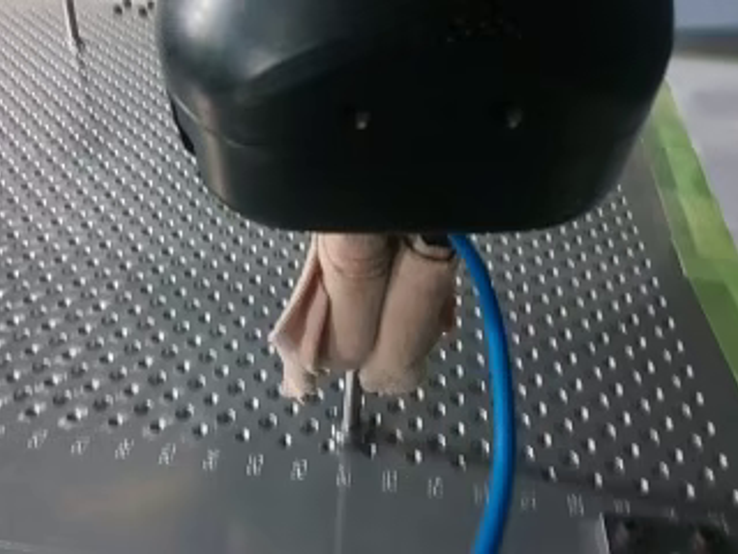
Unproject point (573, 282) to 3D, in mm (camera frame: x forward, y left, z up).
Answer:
(435, -124, -4)

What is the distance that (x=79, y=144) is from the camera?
542 mm

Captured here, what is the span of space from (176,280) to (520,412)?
0.208 metres

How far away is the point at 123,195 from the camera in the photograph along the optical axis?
48.3cm

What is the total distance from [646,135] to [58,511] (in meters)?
0.541

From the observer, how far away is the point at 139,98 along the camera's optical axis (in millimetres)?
620

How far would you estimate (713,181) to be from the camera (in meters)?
0.559

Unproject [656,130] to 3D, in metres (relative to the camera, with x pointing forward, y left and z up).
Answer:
(0.624, -0.247, 0.126)

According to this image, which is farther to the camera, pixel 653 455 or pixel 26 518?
pixel 653 455

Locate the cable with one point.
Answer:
[496, 382]

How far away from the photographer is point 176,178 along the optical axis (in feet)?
1.661

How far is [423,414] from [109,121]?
39.3 centimetres

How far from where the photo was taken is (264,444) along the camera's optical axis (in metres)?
0.315

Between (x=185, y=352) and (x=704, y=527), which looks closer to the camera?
(x=704, y=527)

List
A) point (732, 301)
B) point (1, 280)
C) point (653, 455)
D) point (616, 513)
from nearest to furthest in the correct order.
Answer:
point (616, 513) → point (653, 455) → point (1, 280) → point (732, 301)

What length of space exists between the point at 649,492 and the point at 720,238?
0.241m

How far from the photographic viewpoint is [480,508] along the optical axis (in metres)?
0.296

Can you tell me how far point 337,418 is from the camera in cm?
33.1
